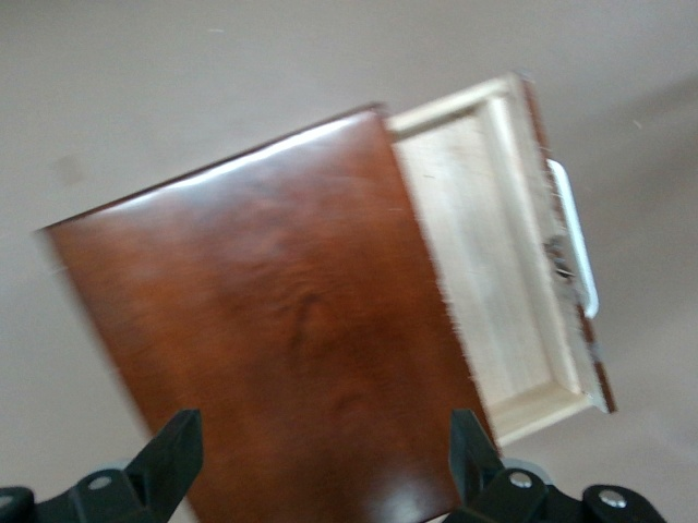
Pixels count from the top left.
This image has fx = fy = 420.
To be in line with the drawer seen at (471, 149), the fingertips should slide 12.3 cm right.
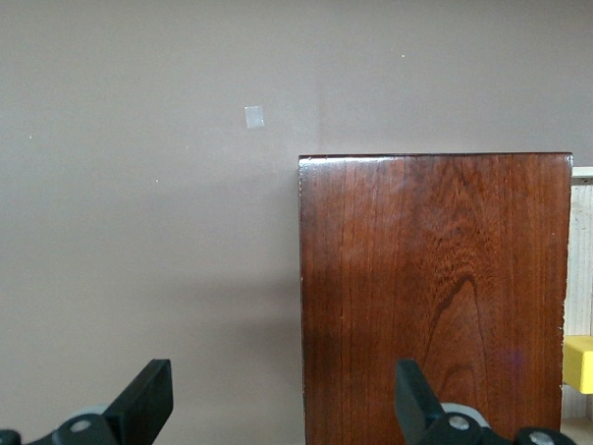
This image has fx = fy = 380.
To be in line with the yellow block, the fingertips should slide 32.0 cm right.
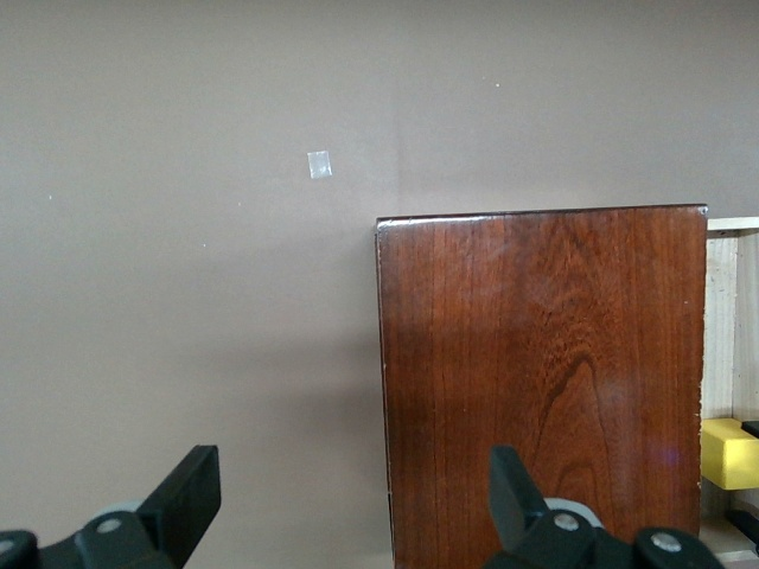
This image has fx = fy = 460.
To be in line with the yellow block, the fingertips should slide 32.3 cm right.
